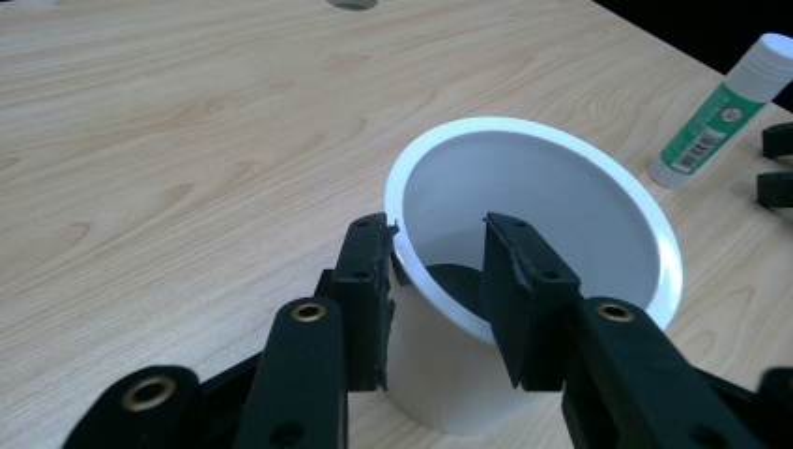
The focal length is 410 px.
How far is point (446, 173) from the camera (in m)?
0.145
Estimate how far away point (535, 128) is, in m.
0.136
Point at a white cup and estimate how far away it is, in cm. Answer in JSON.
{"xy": [507, 165], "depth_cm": 15.0}
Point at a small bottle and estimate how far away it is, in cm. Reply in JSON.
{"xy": [758, 77], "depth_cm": 21.3}
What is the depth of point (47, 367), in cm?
16.2
